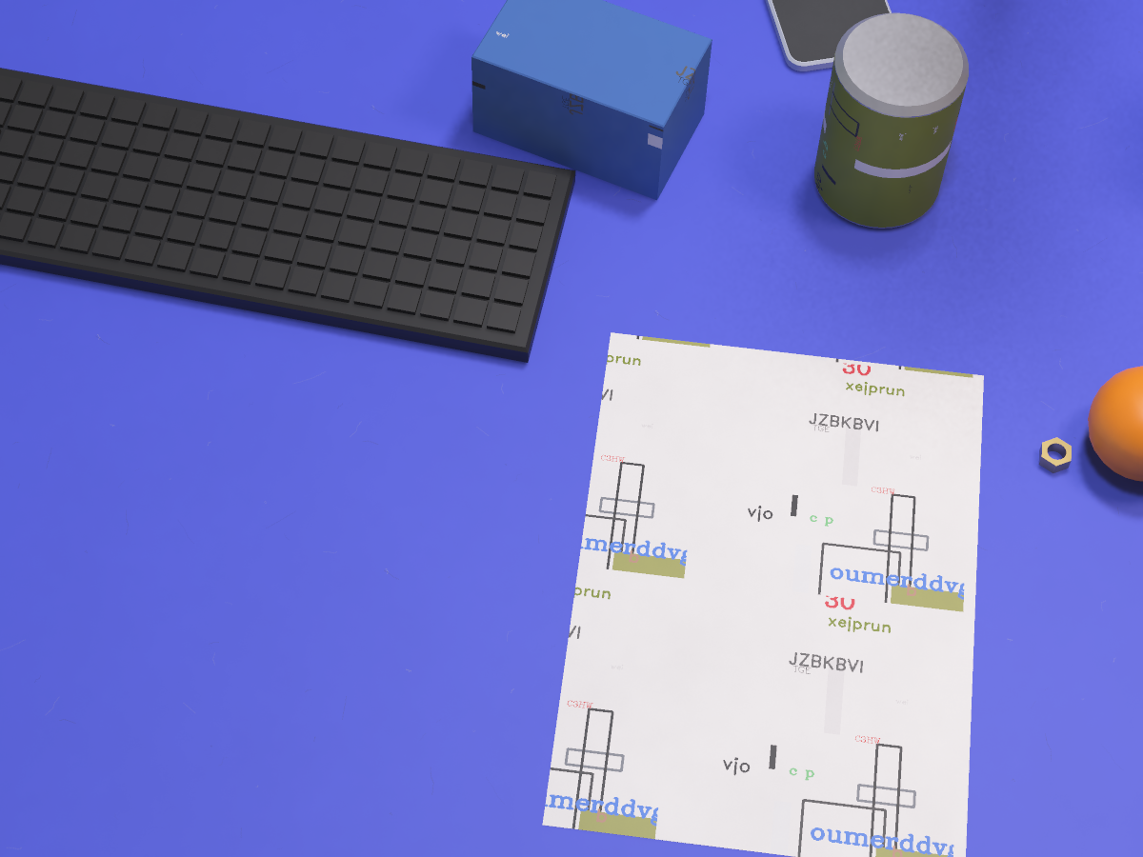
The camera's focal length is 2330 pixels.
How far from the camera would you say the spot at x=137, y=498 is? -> 1.25 m.
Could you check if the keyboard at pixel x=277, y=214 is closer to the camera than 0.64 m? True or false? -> False.
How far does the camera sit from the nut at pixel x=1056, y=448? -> 1.28 m.
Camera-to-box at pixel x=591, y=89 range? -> 1.32 m.
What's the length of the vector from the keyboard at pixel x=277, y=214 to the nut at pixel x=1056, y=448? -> 0.46 m.
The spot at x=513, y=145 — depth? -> 1.38 m.
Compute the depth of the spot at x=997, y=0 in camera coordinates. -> 1.45 m.
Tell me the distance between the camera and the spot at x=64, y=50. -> 1.41 m.
